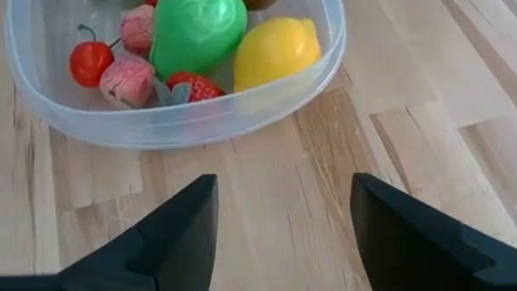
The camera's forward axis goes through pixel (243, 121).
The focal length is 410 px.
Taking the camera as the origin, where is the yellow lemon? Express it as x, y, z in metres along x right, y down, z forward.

(0.013, -0.038, 0.213)

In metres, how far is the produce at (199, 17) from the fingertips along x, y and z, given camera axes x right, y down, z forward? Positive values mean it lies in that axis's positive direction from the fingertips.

(-0.038, -0.073, 0.102)

